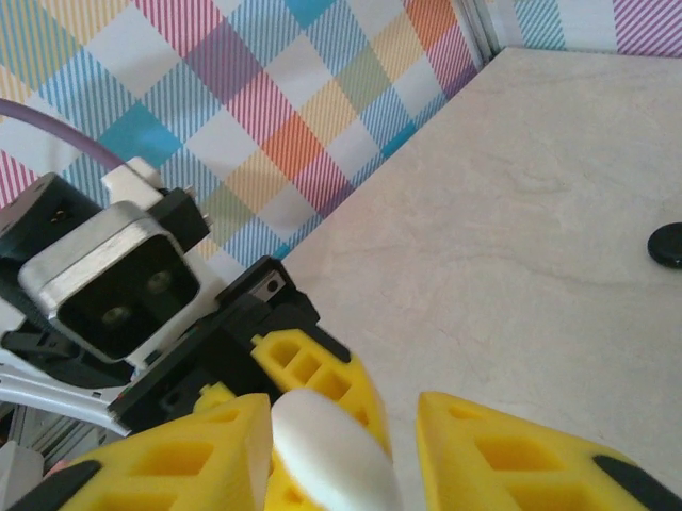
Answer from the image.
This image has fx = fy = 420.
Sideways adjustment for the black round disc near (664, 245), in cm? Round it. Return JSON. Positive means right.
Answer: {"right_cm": 31}
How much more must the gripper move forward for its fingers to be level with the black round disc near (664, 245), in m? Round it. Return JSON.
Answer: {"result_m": 0.30}
